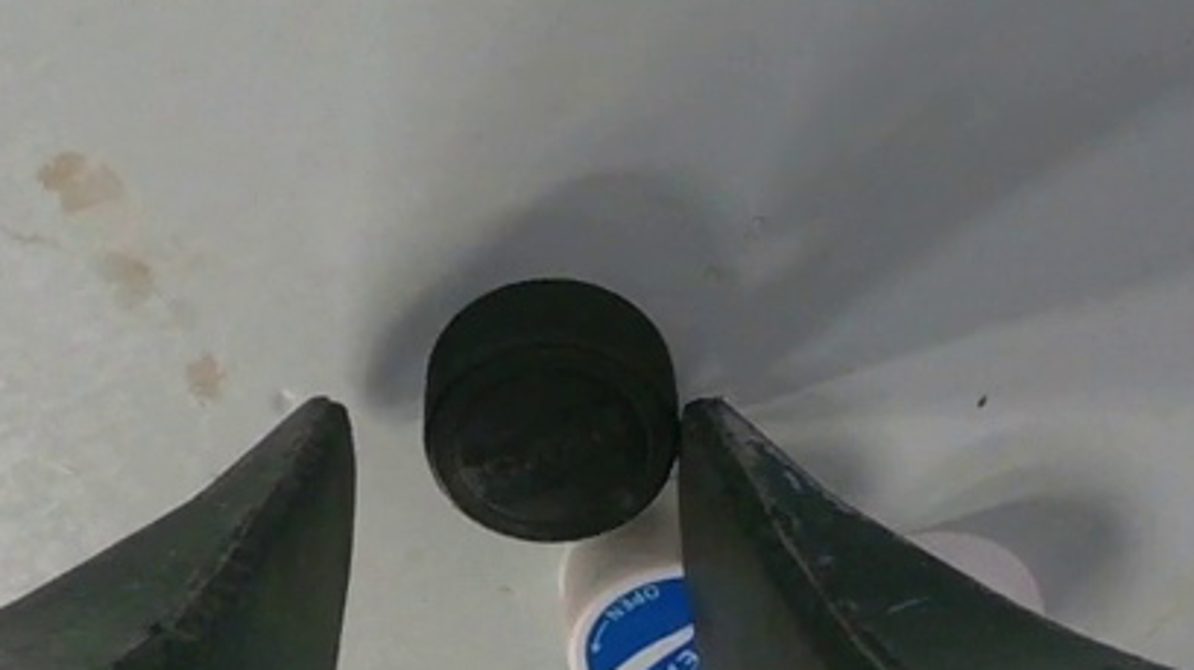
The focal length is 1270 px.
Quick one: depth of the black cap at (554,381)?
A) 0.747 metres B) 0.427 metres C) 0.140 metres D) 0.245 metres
C) 0.140 metres
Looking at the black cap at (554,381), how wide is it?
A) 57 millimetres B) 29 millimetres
B) 29 millimetres
